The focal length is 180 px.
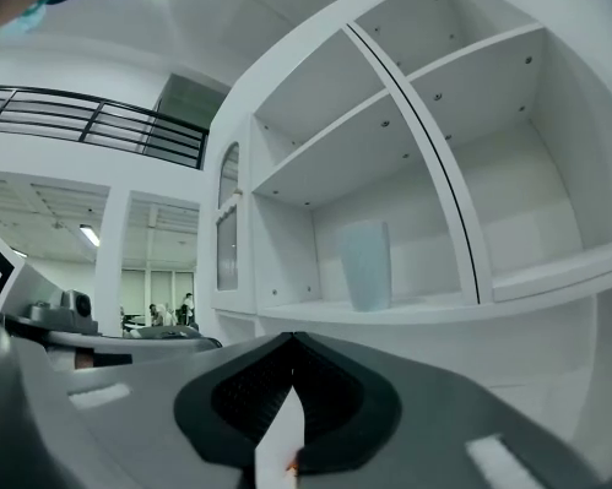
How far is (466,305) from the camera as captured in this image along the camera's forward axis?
0.15 meters

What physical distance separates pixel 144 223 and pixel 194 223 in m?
0.76

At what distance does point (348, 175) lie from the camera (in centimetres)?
44.1

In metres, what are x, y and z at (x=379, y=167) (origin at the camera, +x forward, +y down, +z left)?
(0.409, -0.183, -0.175)

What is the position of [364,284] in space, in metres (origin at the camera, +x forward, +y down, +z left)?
(0.245, 0.055, -0.080)

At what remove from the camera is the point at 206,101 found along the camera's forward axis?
9.456ft

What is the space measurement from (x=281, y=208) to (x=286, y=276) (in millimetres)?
194

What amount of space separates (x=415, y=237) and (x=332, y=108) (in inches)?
19.26

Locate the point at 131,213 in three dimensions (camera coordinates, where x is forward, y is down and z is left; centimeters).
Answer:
(180.7, -40.1, 220.0)

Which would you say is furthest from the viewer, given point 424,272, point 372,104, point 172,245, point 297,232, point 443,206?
point 172,245

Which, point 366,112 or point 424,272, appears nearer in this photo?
point 366,112

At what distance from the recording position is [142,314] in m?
4.22

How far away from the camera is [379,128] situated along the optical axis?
0.29 m

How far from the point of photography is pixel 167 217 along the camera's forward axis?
6.930 ft

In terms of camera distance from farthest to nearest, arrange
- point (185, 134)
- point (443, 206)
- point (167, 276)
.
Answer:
point (167, 276) > point (185, 134) > point (443, 206)

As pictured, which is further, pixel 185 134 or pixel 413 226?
pixel 185 134

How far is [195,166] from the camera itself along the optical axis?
2047 mm

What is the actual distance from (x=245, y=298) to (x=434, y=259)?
435 mm

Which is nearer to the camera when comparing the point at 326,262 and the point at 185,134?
the point at 326,262

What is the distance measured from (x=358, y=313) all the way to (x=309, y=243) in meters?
0.36

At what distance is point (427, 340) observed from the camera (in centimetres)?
34.6

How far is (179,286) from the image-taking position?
16.793 feet

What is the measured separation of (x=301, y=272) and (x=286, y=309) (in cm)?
18.3
